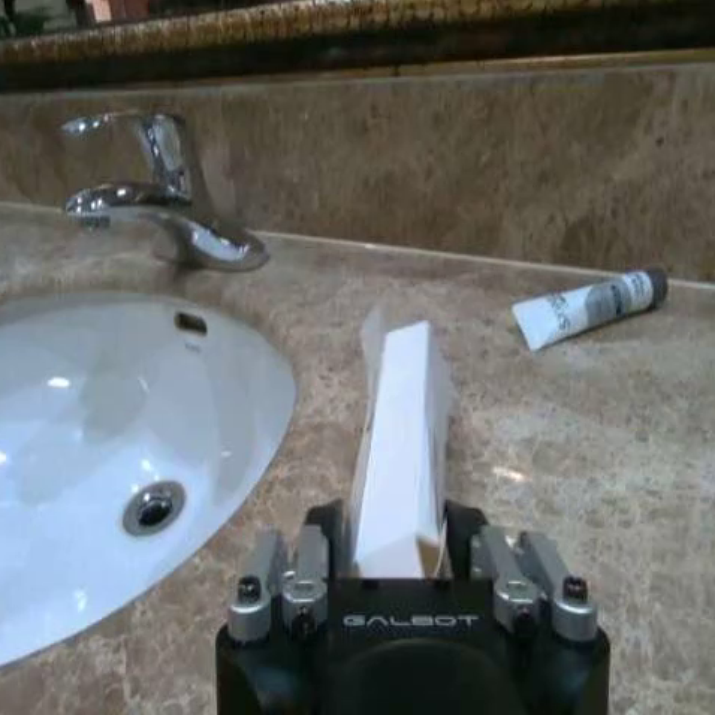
Query: Given the chrome faucet and the flat long white packet, return the one farther from the camera.
Result: chrome faucet
Query: Measure the small white tube for me, longest side. Measure in cm.
Result: 11.7
Query: i need the depth for the small white tube
Measure in cm.
Result: 34.9
